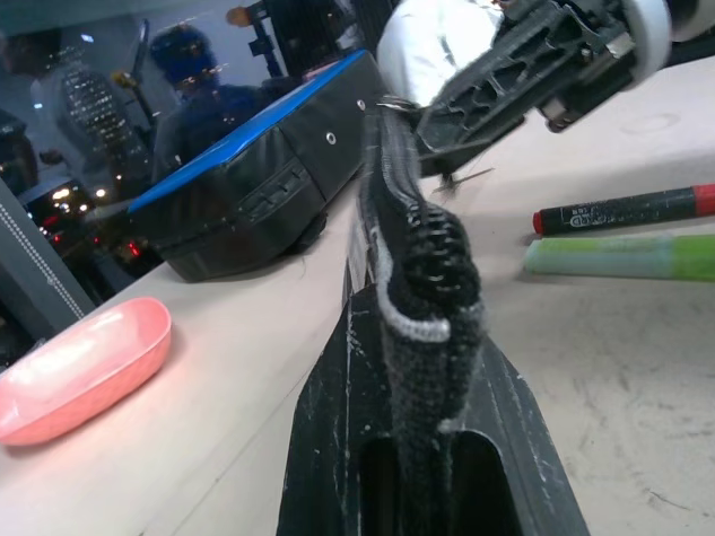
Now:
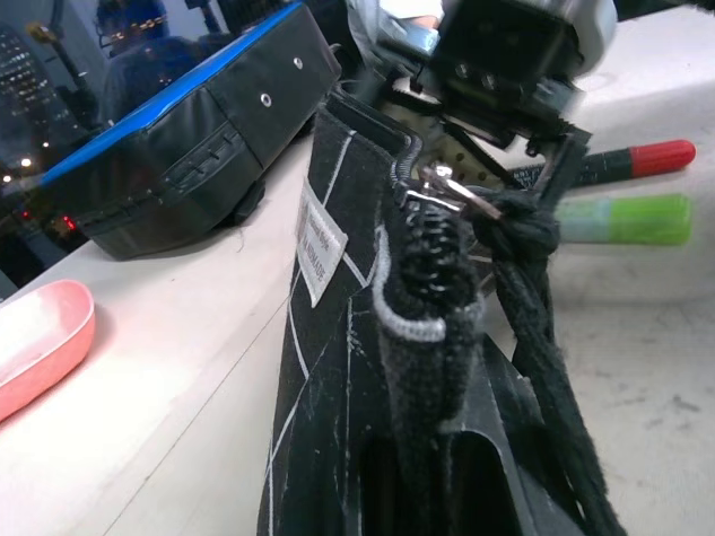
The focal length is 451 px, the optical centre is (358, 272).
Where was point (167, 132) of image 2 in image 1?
[243, 167]
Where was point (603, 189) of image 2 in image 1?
[665, 227]
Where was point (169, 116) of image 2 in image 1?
[246, 152]
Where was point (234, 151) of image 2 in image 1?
[301, 185]
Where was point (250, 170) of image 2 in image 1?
[314, 203]
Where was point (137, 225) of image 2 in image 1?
[209, 250]
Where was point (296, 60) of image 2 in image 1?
[359, 102]
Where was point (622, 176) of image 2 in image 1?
[685, 215]
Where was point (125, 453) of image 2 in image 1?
[198, 456]
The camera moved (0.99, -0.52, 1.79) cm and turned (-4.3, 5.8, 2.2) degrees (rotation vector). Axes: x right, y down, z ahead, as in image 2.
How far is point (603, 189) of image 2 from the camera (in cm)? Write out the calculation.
Same point in image 1: (665, 227)
Lens distortion: small
Without the rotation = (665, 227) rotated by (4.3, -5.8, -2.2) degrees = (603, 186)
Parallax in y = 186 - 189 = -3 px, too small to triangulate
Depth by eye: about 28.1 cm
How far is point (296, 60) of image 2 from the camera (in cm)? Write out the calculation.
Same point in image 1: (359, 102)
Lens distortion: small
Without the rotation = (359, 102) rotated by (4.3, -5.8, -2.2) degrees = (305, 62)
Parallax in x = 305 - 296 = 9 px, too small to triangulate
Depth by eye: about 53.3 cm
